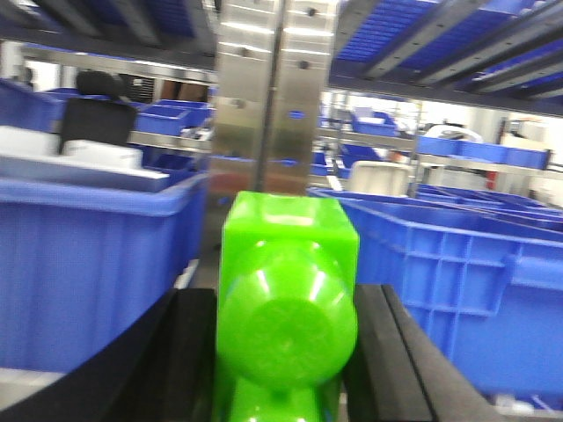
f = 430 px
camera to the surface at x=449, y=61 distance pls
40.3 in from the camera.
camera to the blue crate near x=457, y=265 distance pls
16.0 in from the camera.
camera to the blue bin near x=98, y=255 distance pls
14.1 in from the camera.
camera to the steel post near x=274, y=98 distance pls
16.2 in from the camera.
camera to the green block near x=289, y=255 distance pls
3.4 in from the camera.
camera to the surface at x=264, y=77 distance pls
15.9 in from the camera.
